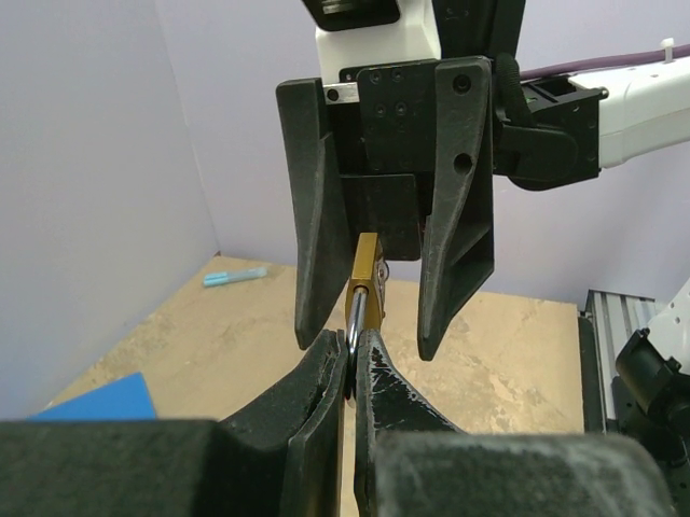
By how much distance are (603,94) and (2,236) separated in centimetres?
67.3

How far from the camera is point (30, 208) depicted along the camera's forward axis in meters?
0.630

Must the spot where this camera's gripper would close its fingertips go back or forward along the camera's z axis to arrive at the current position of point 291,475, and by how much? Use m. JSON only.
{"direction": "back", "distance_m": 0.100}

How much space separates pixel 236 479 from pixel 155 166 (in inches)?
33.85

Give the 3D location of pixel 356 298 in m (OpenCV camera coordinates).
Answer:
(0.004, 0.013, 0.153)

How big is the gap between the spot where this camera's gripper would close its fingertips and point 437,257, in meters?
0.054

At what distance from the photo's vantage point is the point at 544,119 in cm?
27.6

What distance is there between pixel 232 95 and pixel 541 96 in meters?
0.638

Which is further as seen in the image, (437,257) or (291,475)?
(437,257)

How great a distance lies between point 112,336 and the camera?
2.530 feet

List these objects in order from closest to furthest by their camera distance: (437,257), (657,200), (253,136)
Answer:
(437,257), (657,200), (253,136)

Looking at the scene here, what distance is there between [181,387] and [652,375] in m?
0.590

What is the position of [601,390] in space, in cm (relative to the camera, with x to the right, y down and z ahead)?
(33.8, 17.4, 58.4)

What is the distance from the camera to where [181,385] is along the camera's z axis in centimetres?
67.6

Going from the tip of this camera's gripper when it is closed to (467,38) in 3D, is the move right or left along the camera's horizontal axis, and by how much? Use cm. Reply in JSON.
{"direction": "right", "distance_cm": 6.5}

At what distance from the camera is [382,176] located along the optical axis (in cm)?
23.1

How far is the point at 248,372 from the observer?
26.96 inches

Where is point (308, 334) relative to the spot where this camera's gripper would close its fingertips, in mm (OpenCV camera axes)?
(-18, 5, 48)

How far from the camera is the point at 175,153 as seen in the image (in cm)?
86.2

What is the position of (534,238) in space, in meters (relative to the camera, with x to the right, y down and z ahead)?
(0.310, -0.033, 0.739)

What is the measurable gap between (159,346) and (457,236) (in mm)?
670

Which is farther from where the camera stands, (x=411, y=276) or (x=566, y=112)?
(x=411, y=276)

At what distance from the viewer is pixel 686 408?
412 mm

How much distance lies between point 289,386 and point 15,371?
0.690 m

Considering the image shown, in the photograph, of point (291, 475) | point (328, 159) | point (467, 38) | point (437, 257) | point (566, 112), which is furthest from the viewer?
point (566, 112)

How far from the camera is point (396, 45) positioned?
0.705ft

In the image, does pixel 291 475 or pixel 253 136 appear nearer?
pixel 291 475
